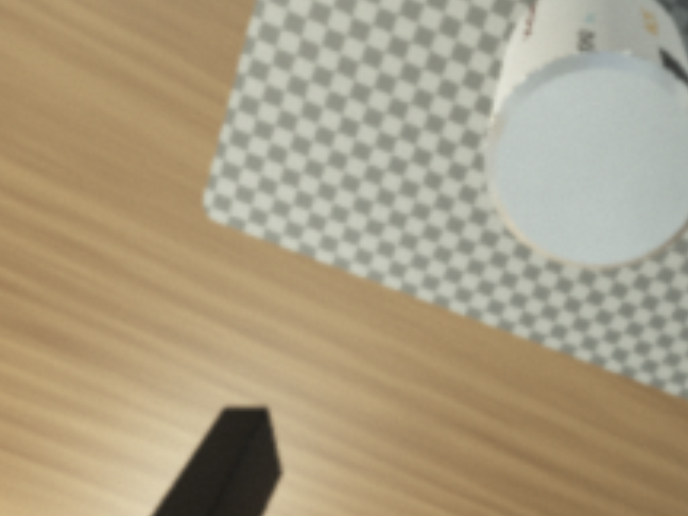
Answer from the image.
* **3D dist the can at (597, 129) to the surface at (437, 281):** 175 mm
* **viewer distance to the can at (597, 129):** 282 mm
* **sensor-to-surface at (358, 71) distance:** 407 mm
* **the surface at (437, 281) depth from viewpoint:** 446 mm
